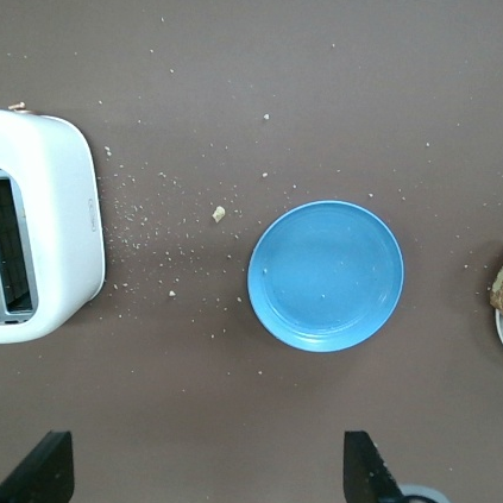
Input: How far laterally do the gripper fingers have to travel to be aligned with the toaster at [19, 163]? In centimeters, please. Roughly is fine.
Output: left: 19
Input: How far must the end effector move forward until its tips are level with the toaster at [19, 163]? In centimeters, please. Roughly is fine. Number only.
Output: 26
